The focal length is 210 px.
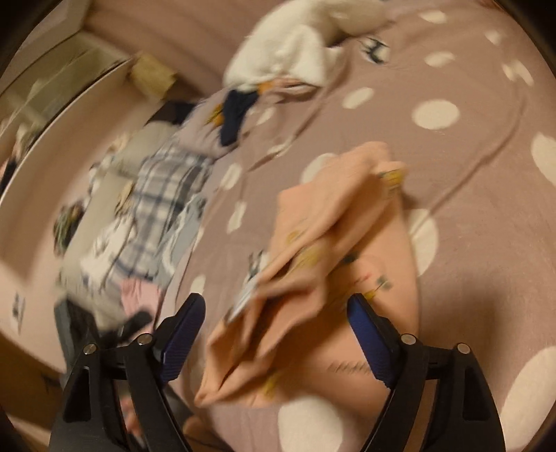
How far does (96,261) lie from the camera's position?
59.7 cm

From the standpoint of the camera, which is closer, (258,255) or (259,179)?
(258,255)

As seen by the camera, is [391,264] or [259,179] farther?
[259,179]

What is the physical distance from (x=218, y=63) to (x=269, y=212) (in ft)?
4.505

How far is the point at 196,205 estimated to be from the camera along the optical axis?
2.070 feet

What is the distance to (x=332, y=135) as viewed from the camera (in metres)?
0.314

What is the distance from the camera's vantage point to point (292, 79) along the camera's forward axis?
0.438 metres

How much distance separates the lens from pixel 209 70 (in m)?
1.078

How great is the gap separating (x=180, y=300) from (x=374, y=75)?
2.046 ft

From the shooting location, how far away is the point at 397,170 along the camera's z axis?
0.141 metres

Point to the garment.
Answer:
(334,278)

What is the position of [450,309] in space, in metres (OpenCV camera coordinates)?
(0.113, 0.047, 0.100)

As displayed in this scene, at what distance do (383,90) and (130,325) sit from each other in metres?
0.469

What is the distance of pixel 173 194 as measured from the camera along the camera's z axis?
0.699m

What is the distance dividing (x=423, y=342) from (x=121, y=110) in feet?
5.992

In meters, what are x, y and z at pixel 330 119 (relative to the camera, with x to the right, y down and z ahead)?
(0.098, -0.218, 0.342)

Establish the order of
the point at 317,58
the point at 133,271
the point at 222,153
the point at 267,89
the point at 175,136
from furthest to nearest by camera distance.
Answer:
the point at 175,136 → the point at 222,153 → the point at 133,271 → the point at 267,89 → the point at 317,58

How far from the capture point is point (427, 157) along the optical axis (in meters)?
0.160
